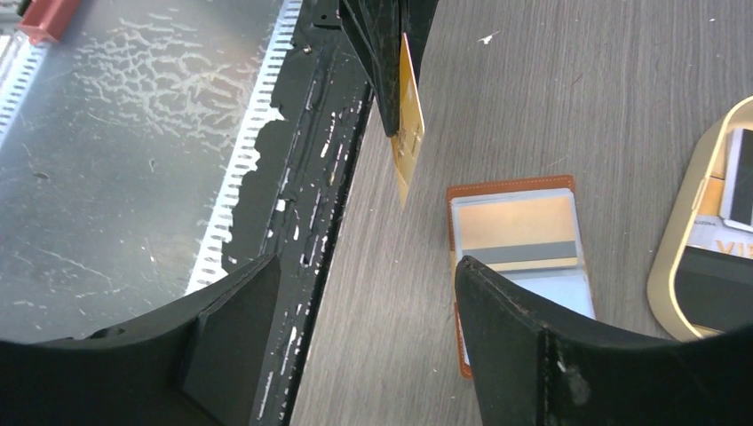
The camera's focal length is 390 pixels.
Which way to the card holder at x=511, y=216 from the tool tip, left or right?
Easy: right.
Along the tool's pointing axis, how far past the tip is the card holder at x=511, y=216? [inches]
Estimated 4.5 in.
